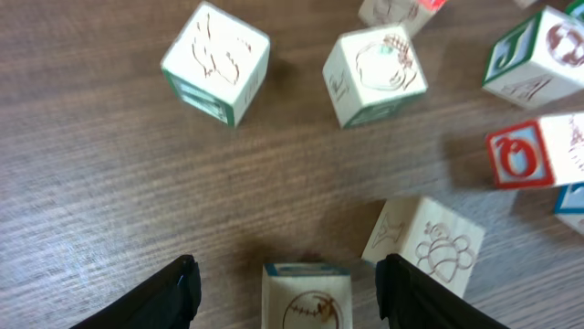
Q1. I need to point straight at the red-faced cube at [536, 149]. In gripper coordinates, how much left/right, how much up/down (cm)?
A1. The gripper should go 10.6cm to the right and 2.3cm up.

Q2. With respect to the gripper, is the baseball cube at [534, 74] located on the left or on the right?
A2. From what I can see, right.

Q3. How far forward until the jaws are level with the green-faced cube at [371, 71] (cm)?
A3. 5.0cm more.

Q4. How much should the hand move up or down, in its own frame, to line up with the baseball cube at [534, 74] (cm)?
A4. The TCP, moving up or down in the gripper frame to center on the baseball cube at [534, 74], needs to go 5.0cm up.

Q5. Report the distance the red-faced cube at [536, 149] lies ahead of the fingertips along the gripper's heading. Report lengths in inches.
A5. Approximately 1.8in.

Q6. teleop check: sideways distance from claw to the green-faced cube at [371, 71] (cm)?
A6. About 3.2cm to the right.

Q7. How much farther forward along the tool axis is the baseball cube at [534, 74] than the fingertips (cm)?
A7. 6.9cm from the fingertips.

